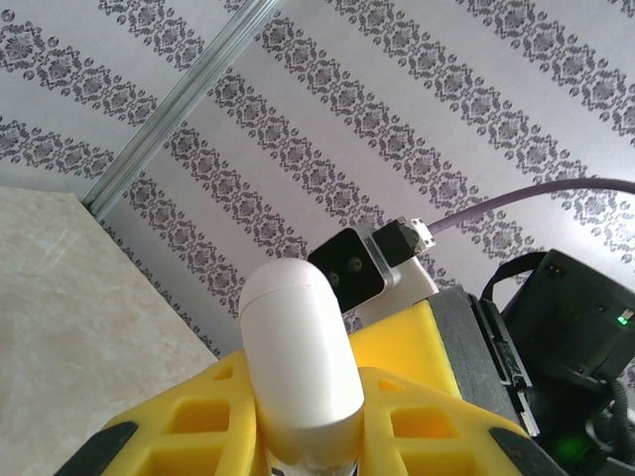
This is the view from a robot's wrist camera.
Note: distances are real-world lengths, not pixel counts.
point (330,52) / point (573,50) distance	0.390 m
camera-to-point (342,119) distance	0.690 m
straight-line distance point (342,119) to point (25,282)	0.533 m
